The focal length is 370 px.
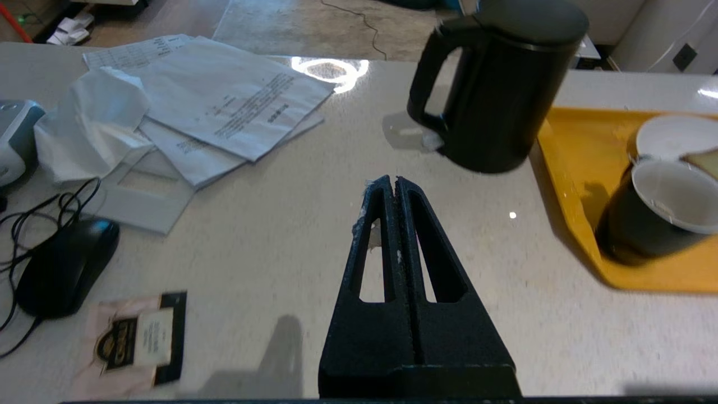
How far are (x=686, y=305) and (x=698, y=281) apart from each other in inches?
1.49

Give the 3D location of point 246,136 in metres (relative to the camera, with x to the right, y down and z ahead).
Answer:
(-0.155, -0.097, 0.503)

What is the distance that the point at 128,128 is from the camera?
493 mm

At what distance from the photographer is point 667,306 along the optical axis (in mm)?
387

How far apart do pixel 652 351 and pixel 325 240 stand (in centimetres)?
35.5

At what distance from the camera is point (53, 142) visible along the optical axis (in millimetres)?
454

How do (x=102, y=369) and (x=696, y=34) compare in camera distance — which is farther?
(x=696, y=34)

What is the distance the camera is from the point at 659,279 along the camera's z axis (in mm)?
403

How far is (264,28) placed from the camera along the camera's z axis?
2240 millimetres

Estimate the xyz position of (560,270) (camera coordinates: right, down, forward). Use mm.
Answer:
(228, 73, 409)

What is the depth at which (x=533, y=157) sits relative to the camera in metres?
0.51

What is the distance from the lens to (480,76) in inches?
15.73

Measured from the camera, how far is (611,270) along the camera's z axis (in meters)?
0.41

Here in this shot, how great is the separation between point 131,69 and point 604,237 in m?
0.72

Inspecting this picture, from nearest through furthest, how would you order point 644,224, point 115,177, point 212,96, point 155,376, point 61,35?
point 155,376
point 644,224
point 115,177
point 212,96
point 61,35

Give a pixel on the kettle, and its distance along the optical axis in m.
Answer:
(499,90), 0.400 m

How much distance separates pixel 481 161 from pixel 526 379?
261 millimetres

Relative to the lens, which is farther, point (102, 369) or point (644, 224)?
point (644, 224)
